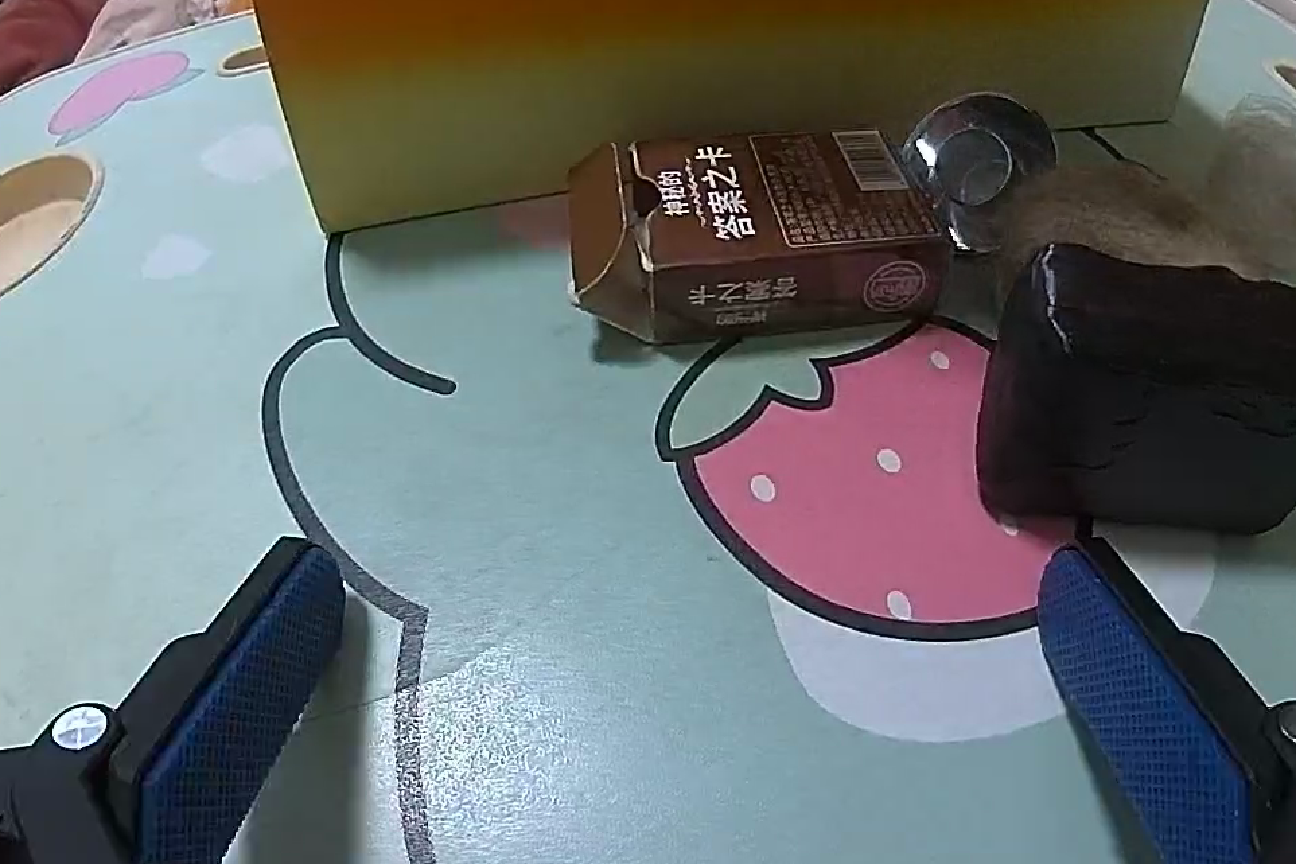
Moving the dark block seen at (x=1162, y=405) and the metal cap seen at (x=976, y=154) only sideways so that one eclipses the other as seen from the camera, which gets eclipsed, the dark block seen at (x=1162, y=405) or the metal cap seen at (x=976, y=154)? the metal cap
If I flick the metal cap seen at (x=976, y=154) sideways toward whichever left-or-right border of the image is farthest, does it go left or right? left
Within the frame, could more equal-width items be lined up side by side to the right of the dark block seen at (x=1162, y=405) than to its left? no
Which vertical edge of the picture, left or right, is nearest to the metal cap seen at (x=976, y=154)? right
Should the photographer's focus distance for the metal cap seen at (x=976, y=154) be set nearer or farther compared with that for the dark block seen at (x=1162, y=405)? farther
